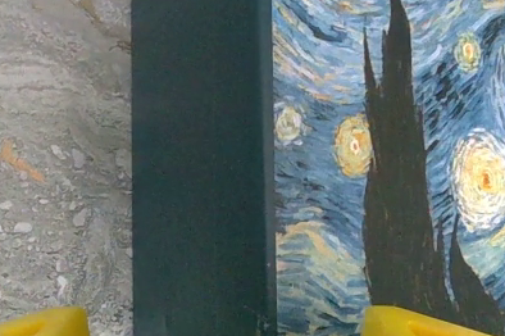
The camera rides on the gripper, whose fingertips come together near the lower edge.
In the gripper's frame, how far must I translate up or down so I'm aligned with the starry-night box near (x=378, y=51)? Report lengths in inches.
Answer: Up: 1.8 in.
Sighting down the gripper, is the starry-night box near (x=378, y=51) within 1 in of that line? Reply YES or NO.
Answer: NO.
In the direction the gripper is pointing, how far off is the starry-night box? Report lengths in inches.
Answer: 1.0 in.
